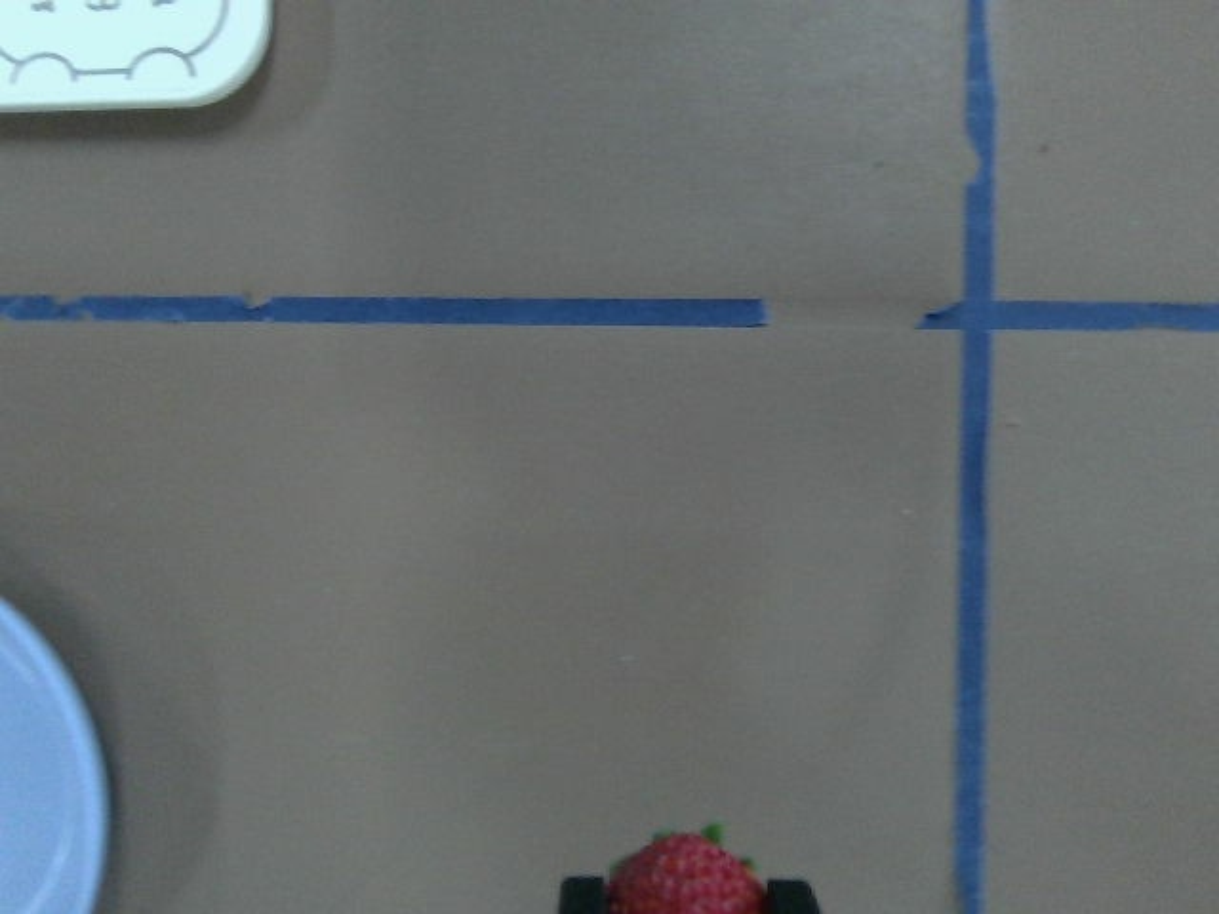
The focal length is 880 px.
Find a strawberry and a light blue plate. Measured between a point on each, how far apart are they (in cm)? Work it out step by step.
Strawberry: pixel (682, 874), depth ~ 15.5 cm
Light blue plate: pixel (52, 775), depth ~ 34.1 cm
Gap in the image plane ~ 23.5 cm
Depth gap = 34.1 - 15.5 = 18.6 cm
Total distance = sqrt(gap in the image plane**2 + depth gap**2) = sqrt(23.5**2 + 18.6**2) = 30.0 cm
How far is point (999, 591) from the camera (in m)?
0.304
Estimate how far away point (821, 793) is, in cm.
31.1
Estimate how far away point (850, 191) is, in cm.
30.9
